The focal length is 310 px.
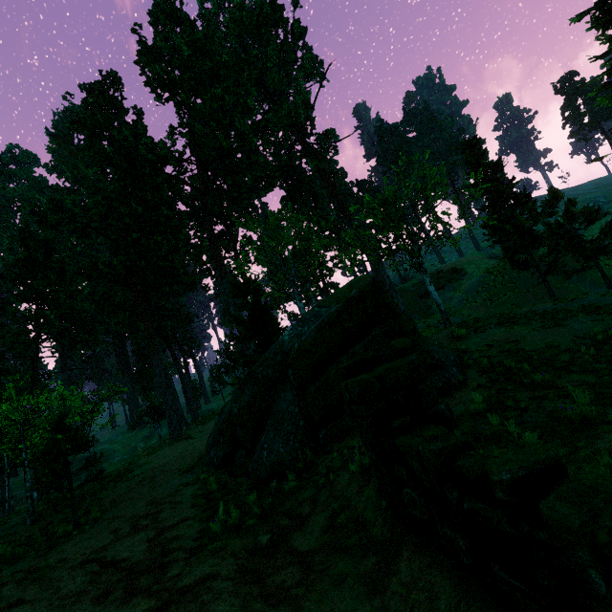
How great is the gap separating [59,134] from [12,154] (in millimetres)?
8983

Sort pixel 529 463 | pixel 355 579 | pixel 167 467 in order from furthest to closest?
pixel 167 467 → pixel 355 579 → pixel 529 463

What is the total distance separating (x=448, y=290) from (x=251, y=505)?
41.3 meters

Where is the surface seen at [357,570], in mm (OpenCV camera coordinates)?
(675, 3490, 4039)

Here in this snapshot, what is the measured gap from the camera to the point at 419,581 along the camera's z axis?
3127 millimetres

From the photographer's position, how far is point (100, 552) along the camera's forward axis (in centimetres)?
675

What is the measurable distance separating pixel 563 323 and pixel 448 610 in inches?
481

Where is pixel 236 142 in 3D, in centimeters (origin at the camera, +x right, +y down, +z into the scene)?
(-644, -1522, 2841)

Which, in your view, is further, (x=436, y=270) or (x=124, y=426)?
(x=124, y=426)

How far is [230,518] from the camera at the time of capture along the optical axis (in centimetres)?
614

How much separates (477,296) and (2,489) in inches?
2078

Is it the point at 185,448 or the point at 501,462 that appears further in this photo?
the point at 185,448

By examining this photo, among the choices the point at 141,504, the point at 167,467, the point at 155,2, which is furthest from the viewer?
the point at 155,2

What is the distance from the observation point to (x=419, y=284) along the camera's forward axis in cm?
4438

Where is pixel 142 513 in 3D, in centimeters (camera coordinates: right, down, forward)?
(-441, 560, 828)

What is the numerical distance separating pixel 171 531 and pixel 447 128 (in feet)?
243

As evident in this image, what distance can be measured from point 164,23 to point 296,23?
13.5 metres

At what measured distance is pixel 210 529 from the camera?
19.5 feet

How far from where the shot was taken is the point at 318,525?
18.8 ft

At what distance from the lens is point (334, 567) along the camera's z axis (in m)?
4.39

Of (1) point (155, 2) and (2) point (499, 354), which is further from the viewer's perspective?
(1) point (155, 2)

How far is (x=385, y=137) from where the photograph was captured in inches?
2258

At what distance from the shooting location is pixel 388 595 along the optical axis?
130 inches
